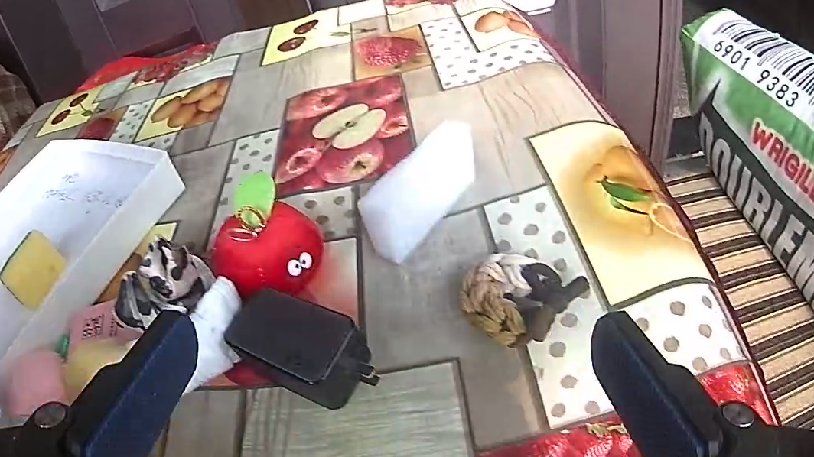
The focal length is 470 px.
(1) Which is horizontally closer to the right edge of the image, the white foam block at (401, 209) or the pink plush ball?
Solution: the white foam block
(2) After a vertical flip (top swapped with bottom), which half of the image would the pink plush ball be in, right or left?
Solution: left
